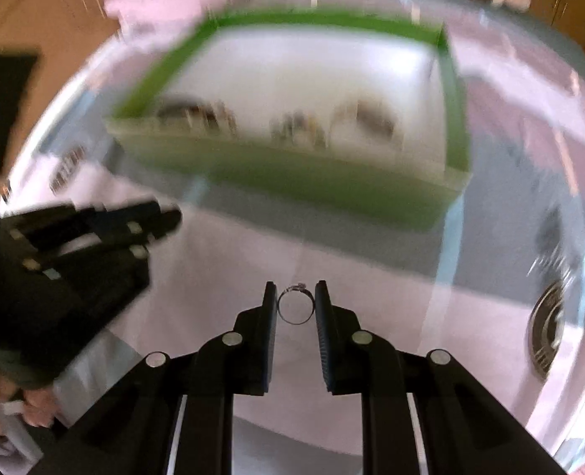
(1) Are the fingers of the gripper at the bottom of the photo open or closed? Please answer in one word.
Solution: Closed
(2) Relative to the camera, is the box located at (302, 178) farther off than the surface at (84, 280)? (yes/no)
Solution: yes
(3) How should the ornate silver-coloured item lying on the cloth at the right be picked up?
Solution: It should be lifted gently by its edges so that its delicate metalwork is not bent.
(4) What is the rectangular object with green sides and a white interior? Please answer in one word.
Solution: Box
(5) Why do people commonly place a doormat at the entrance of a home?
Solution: A doormat allows people to wipe dirt and moisture from their shoes before they enter.
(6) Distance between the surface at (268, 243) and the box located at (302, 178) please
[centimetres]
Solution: 5.7 centimetres
